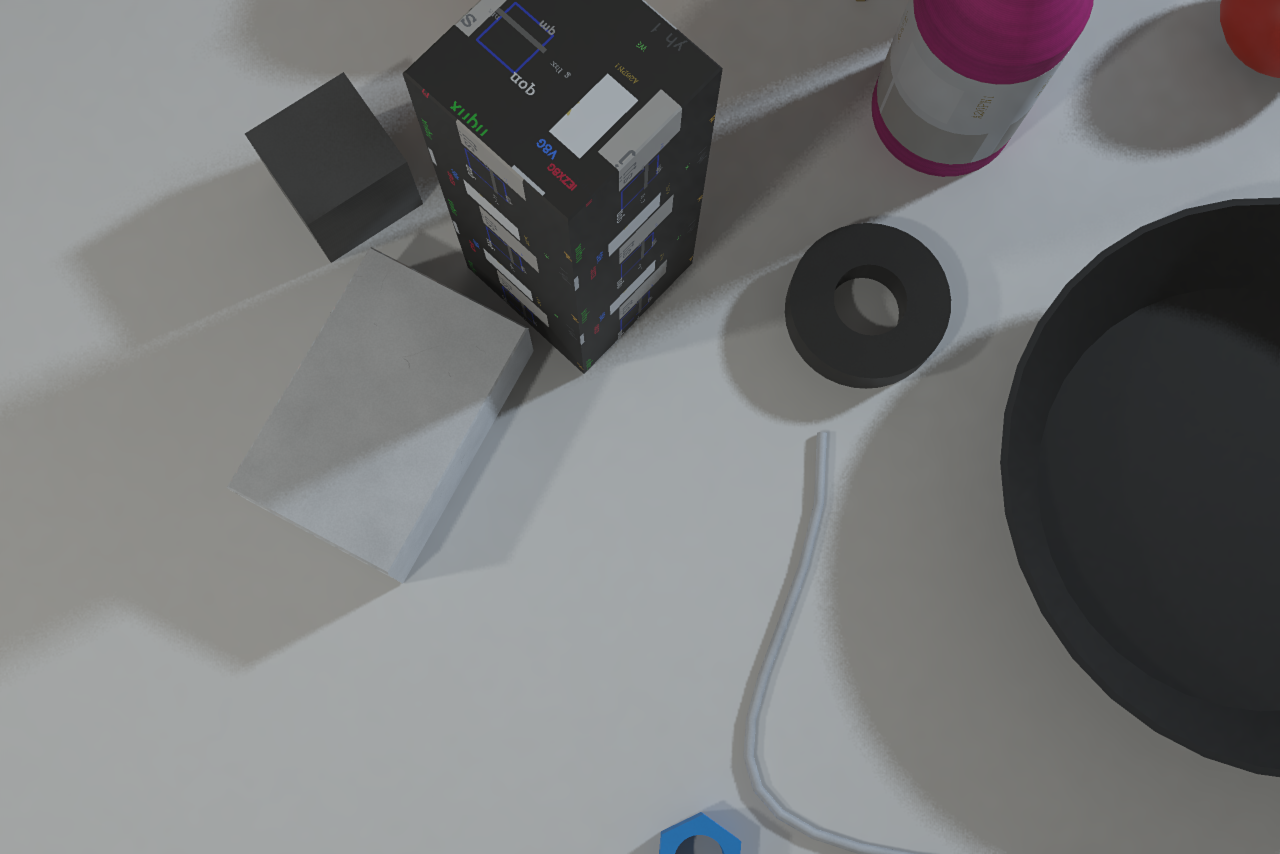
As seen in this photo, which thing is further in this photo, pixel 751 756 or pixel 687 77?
pixel 751 756

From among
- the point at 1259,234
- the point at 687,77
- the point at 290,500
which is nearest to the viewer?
the point at 687,77

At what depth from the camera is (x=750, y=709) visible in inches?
23.18

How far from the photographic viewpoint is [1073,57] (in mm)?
655

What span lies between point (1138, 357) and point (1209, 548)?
88mm

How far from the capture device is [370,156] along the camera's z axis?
0.59 metres

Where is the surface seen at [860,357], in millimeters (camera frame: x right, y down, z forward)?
(95, -30, 605)

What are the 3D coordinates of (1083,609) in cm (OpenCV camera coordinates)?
(18.9, 7.8, 59.9)

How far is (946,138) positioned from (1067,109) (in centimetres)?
8.4

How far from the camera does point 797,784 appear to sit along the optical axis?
1.924 feet

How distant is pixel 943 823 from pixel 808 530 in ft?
0.44

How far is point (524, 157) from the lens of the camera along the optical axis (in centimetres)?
43.5

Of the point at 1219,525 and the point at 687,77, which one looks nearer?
the point at 687,77

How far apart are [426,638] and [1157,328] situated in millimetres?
348

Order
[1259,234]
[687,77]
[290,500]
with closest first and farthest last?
[687,77]
[290,500]
[1259,234]

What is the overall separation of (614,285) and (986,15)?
0.561ft

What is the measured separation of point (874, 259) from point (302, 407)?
25.2 centimetres

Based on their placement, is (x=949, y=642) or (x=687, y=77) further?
(x=949, y=642)

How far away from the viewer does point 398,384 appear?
57.9 centimetres

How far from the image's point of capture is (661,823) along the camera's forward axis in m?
0.58

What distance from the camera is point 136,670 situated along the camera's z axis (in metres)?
0.59

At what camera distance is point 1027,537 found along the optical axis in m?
0.58

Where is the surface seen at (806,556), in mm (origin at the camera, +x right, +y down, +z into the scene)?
(71, 55, 602)
